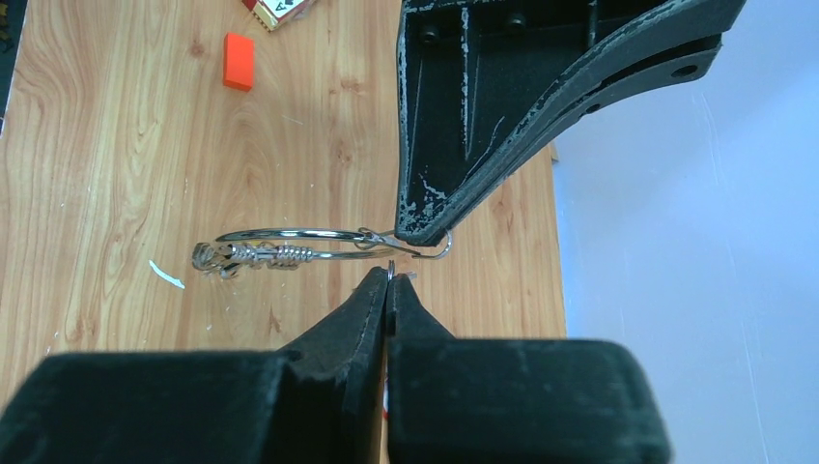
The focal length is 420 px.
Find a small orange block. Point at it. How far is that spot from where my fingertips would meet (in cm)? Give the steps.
Where the fingertips would meet: pixel (388, 280), depth ≈ 14.9 cm
Small orange block: pixel (237, 79), depth ≈ 38.9 cm
Ahead = object depth − fingertip depth = 38.9 − 14.9 = 24.0 cm
Right of the fingertips ≈ -15.3 cm
Down from the fingertips ≈ -15.9 cm
Distance = √(ahead² + right² + down²) = √(24.0² + (-15.3)² + (-15.9)²) = 32.6 cm
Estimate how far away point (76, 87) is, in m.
0.318
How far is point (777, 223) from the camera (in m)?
0.511
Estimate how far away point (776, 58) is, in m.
0.536
